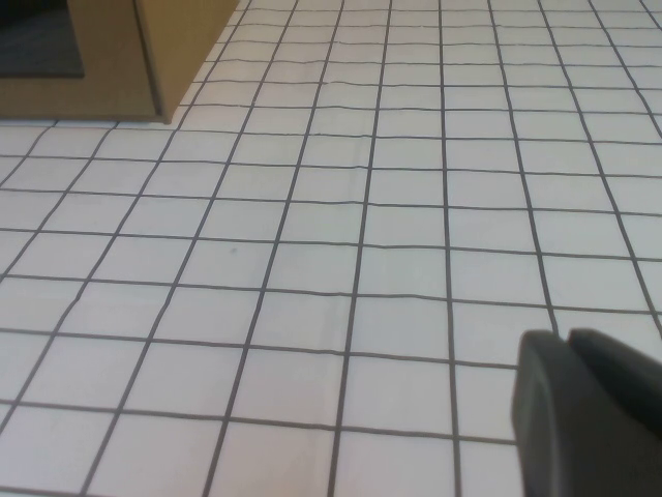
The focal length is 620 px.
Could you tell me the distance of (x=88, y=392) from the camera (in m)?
0.28

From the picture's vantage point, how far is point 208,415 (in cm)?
26.8

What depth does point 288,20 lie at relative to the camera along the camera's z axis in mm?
598

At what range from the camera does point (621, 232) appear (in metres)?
0.35

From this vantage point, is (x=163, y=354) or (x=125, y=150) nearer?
(x=163, y=354)

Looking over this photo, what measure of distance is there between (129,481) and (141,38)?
289 millimetres

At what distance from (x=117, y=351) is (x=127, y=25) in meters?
0.23

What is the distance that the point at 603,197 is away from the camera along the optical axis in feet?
1.22

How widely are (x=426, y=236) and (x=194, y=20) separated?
0.29 meters

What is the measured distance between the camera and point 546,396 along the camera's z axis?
0.09 meters

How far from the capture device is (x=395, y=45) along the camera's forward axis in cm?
54.4

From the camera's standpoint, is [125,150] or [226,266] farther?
[125,150]

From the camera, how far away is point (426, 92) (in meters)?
0.48

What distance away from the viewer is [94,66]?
43.1 cm

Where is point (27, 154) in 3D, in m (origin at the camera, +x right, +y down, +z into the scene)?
(-0.203, -0.069, 0.434)

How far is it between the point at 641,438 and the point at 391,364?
209mm

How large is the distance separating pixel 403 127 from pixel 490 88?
0.289ft

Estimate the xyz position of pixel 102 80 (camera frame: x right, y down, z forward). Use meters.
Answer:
(-0.152, -0.122, 0.437)

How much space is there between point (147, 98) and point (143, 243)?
138mm

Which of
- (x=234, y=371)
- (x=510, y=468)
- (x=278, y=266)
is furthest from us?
(x=278, y=266)

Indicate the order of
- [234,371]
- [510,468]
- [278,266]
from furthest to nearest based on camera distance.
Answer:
[278,266], [234,371], [510,468]

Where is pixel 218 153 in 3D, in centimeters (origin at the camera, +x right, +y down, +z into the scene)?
(-7.0, -6.9, 42.5)

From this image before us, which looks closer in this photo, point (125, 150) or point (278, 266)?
point (278, 266)
